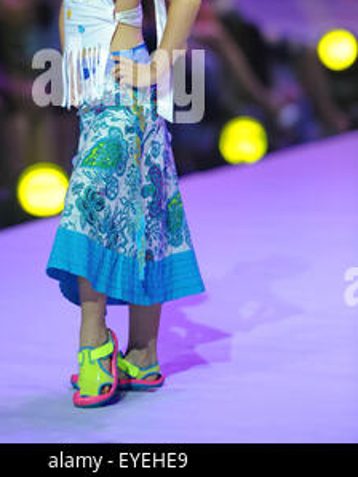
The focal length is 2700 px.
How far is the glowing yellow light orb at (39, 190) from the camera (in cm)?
917.2
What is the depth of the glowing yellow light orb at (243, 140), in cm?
1168.7
